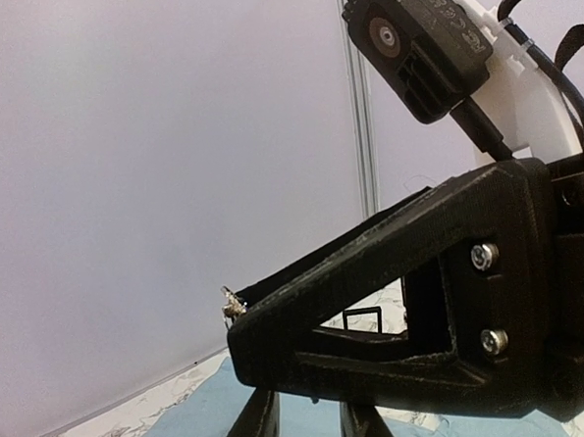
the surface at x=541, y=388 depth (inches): 2.4
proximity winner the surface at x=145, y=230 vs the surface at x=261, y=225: surface at x=145, y=230
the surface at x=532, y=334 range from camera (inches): 2.4
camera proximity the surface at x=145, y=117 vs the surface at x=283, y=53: surface at x=145, y=117
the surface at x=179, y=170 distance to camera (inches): 21.3
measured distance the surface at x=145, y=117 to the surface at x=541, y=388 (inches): 22.3
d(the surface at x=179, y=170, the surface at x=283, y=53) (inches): 12.8
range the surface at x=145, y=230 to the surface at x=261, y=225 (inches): 9.2
